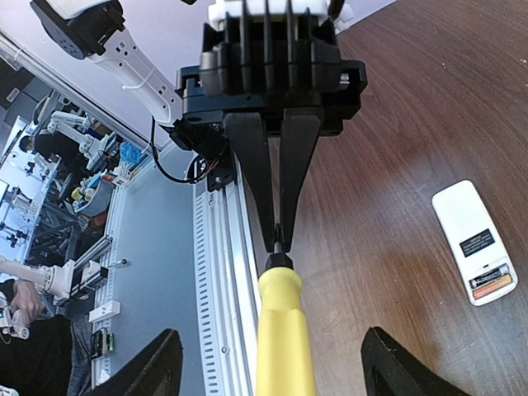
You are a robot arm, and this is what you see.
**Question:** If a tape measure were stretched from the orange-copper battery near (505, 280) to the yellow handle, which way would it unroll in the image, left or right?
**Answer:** left

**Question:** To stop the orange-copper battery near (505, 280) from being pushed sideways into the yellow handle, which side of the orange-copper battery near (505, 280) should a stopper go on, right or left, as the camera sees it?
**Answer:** left

